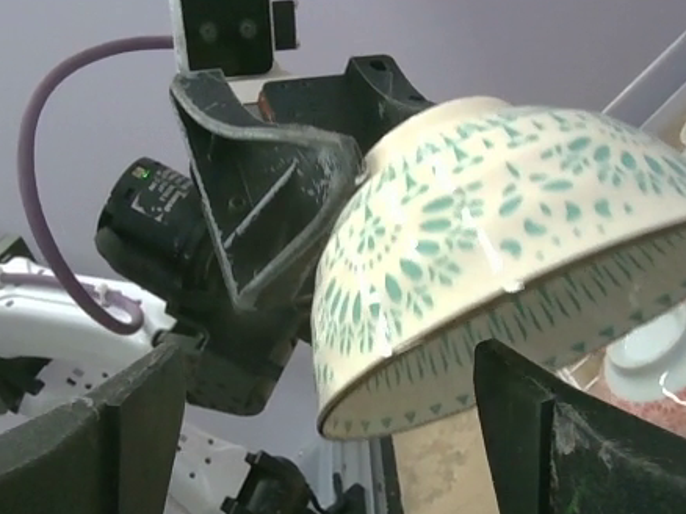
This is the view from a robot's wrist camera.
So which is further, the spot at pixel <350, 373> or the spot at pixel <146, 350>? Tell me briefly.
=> That's the spot at pixel <146, 350>.
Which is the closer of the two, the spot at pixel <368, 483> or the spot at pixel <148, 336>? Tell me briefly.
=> the spot at pixel <148, 336>
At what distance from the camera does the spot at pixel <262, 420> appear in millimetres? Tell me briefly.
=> The depth is 870mm.
